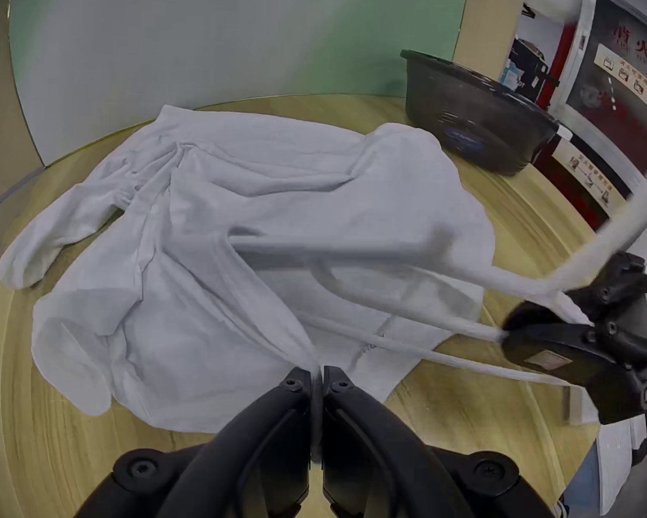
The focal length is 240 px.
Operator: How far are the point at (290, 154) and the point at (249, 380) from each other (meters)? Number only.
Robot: 0.260
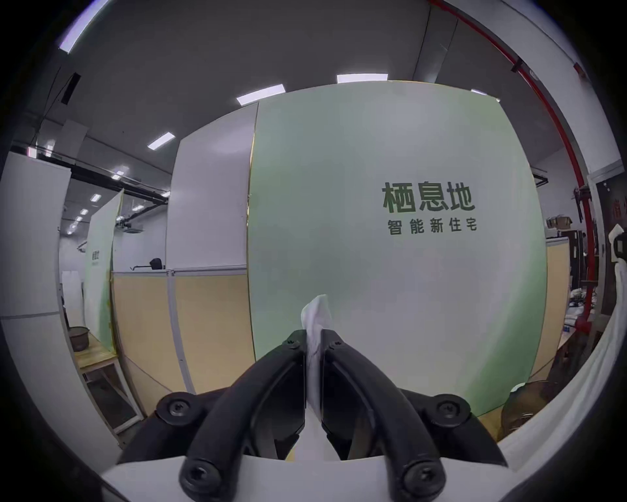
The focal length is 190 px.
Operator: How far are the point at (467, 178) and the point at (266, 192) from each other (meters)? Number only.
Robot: 0.662
